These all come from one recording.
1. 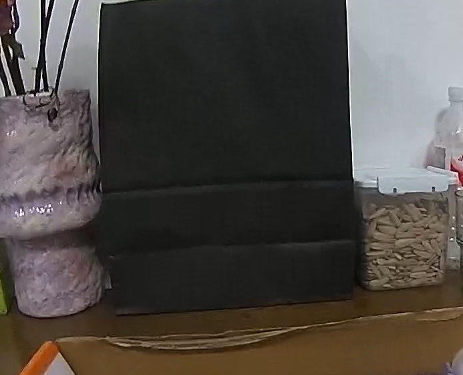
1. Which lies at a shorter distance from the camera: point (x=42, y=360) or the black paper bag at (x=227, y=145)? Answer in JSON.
{"value": "point (x=42, y=360)"}
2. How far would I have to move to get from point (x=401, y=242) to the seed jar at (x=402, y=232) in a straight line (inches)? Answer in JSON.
{"value_in": 0.4}
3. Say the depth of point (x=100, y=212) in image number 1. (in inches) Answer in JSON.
{"value_in": 20.7}
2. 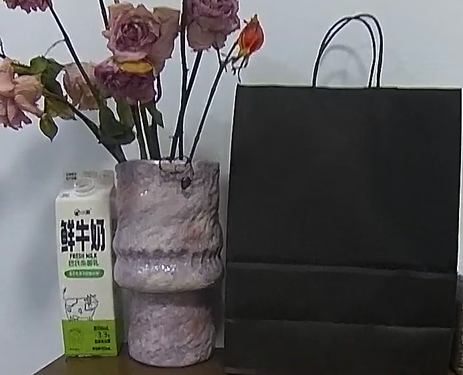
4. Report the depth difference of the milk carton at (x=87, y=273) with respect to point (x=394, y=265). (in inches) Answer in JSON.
{"value_in": 3.7}
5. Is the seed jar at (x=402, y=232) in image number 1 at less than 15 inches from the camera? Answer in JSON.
{"value": false}
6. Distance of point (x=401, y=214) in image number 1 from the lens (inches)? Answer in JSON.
{"value_in": 19.6}
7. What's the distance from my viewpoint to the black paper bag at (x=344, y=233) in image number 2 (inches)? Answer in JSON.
{"value_in": 20.5}
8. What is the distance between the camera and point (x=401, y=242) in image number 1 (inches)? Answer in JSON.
{"value_in": 19.7}
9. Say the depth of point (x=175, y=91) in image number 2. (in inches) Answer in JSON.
{"value_in": 23.4}
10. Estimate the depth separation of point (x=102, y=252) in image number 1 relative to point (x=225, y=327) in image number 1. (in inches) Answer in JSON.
{"value_in": 4.0}
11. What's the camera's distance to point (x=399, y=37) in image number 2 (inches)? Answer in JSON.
{"value_in": 24.2}
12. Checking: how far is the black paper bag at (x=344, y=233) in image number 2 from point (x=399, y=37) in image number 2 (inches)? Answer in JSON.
{"value_in": 11.3}
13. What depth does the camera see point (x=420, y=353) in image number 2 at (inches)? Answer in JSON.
{"value_in": 19.2}
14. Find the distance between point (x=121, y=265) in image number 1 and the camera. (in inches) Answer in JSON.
{"value_in": 19.9}
